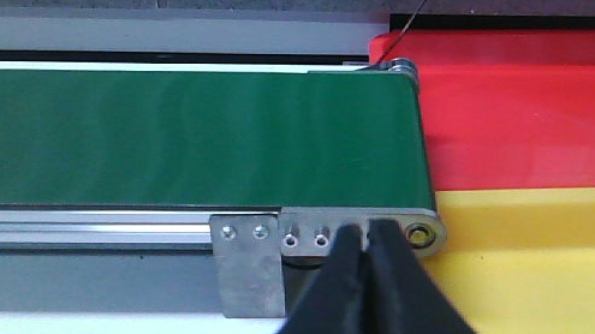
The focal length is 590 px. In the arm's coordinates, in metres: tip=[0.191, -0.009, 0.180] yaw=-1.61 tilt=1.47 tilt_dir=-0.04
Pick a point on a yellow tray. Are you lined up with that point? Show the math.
Yellow tray: pixel (583, 290)
Going straight down, the gripper lands: below the picture
Gap right in the picture: about 0.116 m
Gap up in the picture: about 0.162 m
Picture right, in the arm's axes = (cos(yaw), sin(yaw)) = (cos(-1.61), sin(-1.61)) = (-0.039, -0.999)
Picture up, in the arm's axes = (-sin(yaw), cos(yaw)) = (0.999, -0.039)
Move = gap right * picture right + gap up * picture up = 0.116 * (-0.039, -0.999) + 0.162 * (0.999, -0.039) = (0.157, -0.122) m
New position = tip + move = (0.191, -0.009) + (0.157, -0.122) = (0.348, -0.131) m
Length of the move = sqrt(0.157^2 + (-0.122)^2) = 0.199 m
Lined up (within 0.02 m)? 0.199 >= 0.02, so no
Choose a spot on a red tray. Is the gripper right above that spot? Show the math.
Red tray: pixel (560, 105)
Going straight down, the gripper lands: below the picture
Gap right in the picture: about 0.166 m
Gap up in the picture: about 0.381 m
Picture right, in the arm's axes = (cos(yaw), sin(yaw)) = (cos(-1.61), sin(-1.61)) = (-0.039, -0.999)
Picture up, in the arm's axes = (-sin(yaw), cos(yaw)) = (0.999, -0.039)
Move = gap right * picture right + gap up * picture up = 0.166 * (-0.039, -0.999) + 0.381 * (0.999, -0.039) = (0.374, -0.181) m
New position = tip + move = (0.191, -0.009) + (0.374, -0.181) = (0.565, -0.190) m
Length of the move = sqrt(0.374^2 + (-0.181)^2) = 0.415 m
Lined up (within 0.02 m)? 0.415 >= 0.02, so no
